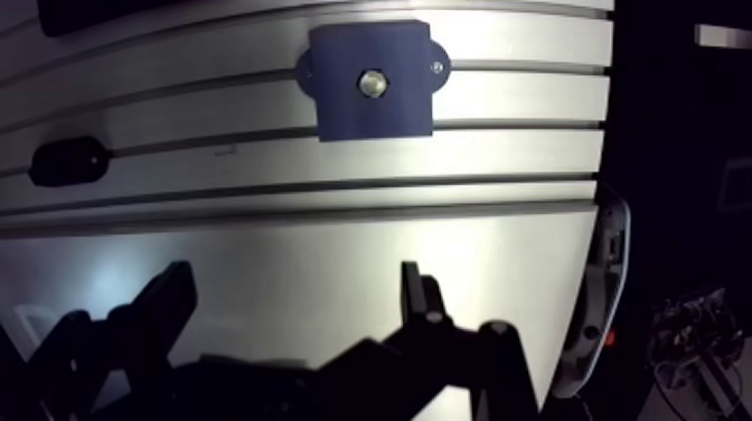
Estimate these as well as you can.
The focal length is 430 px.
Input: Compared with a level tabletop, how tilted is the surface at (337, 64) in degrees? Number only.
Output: 3
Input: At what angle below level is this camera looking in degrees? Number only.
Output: 66
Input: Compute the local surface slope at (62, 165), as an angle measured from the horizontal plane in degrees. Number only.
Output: 9
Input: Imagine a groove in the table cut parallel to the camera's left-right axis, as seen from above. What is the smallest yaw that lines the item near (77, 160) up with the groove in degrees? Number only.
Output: 3
